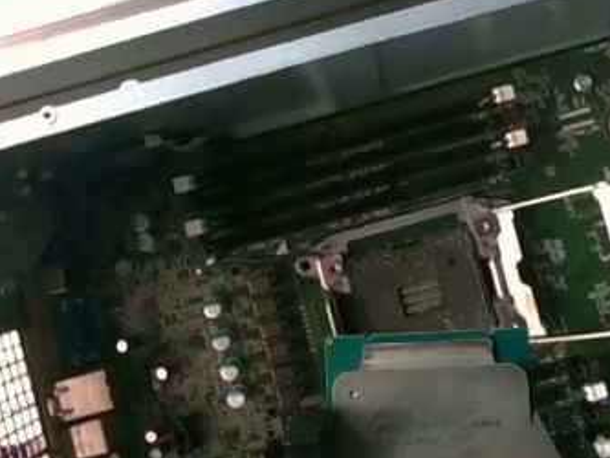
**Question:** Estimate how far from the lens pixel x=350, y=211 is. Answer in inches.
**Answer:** 13.2 in

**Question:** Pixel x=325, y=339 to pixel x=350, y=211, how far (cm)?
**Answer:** 5.9 cm

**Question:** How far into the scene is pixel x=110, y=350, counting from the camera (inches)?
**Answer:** 13.7 in

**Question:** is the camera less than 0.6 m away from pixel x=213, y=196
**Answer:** Yep

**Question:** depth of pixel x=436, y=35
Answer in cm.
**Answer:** 24.1 cm

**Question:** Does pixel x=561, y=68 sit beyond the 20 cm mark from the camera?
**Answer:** Yep

